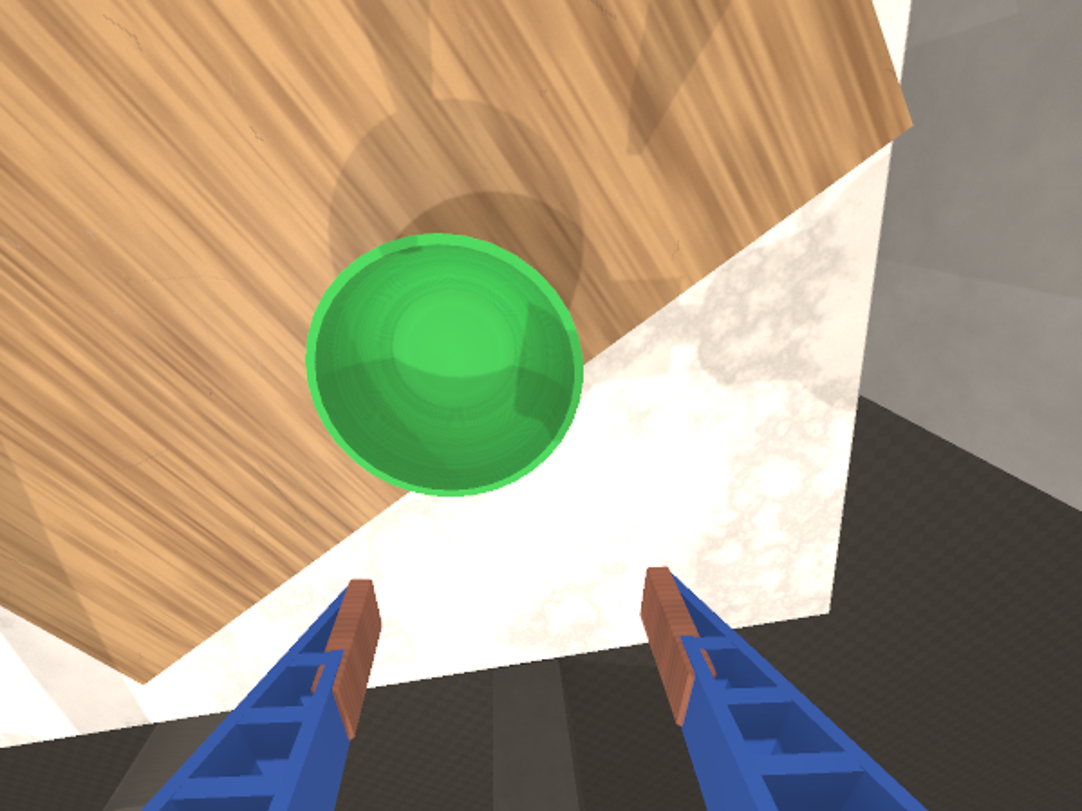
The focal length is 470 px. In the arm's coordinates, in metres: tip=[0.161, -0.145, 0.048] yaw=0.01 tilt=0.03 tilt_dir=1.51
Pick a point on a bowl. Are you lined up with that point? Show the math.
Bowl: at (445, 365)
Where the gripper would land: (502, 427)
Offset right in the picture ≈ -0.022 m
Offset up in the picture ≈ 0.023 m
Picture right, in the arm's axes = (cos(yaw), sin(yaw)) = (cos(0.01), sin(0.01)) = (1.000, 0.010)
Picture up, in the arm's axes = (-sin(yaw), cos(yaw)) = (-0.010, 1.000)
Move = offset right × picture right + offset up × picture up = -0.022 × (1.000, 0.010) + 0.023 × (-0.010, 1.000) = (-0.022, 0.023) m
Goal = tip + move = (0.161, -0.145) + (-0.022, 0.023) = (0.139, -0.122) m
Distance to move = √((-0.022)² + 0.023²) = 0.032 m
Lined up (within 0.02 m)? 0.032 ≥ 0.02, so no
